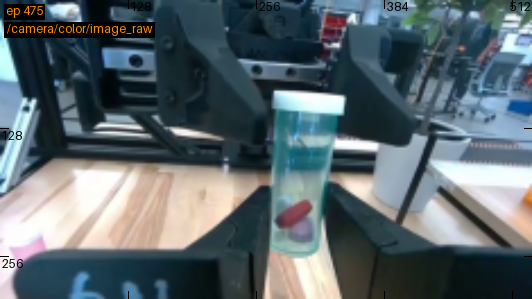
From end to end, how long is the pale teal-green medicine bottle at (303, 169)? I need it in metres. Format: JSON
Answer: {"value_m": 0.067}
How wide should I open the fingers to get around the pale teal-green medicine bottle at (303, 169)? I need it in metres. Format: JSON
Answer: {"value_m": 0.023}
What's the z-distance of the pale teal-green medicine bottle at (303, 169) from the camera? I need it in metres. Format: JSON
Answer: {"value_m": 0.102}
